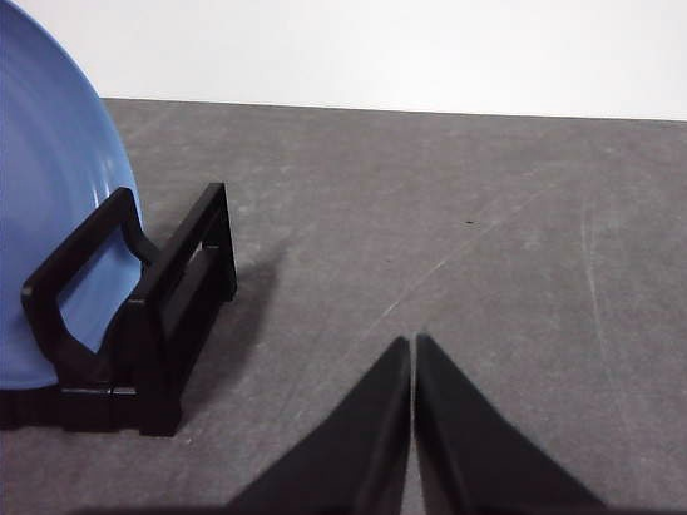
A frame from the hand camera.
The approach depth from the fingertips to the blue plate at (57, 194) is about 207 millimetres.
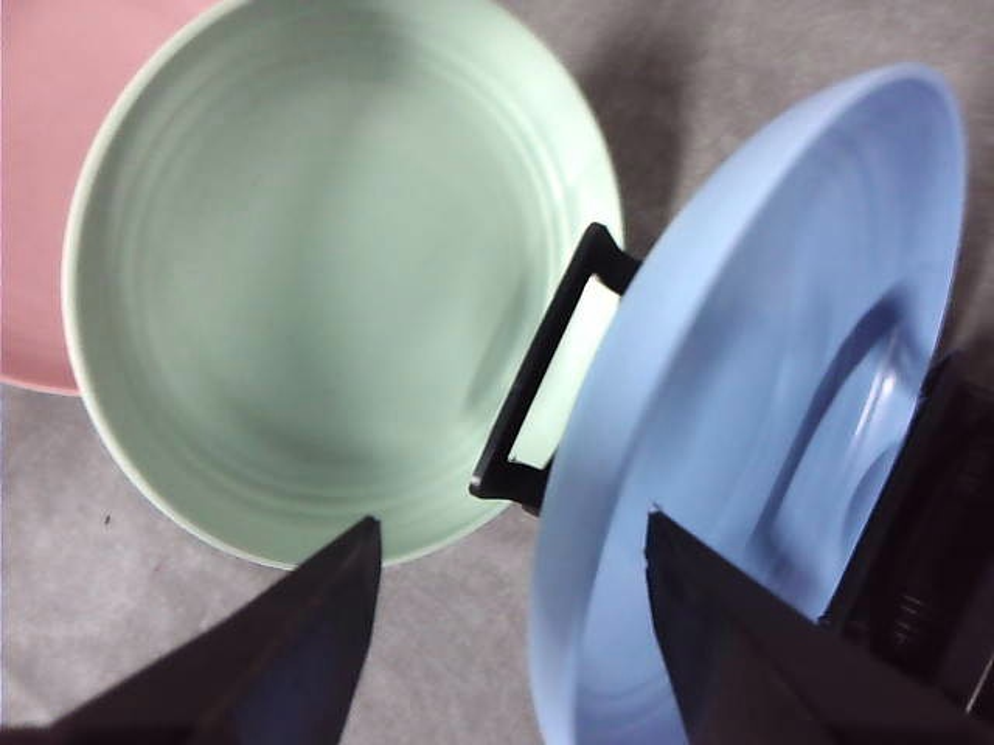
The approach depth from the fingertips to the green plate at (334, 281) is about 142 millimetres.
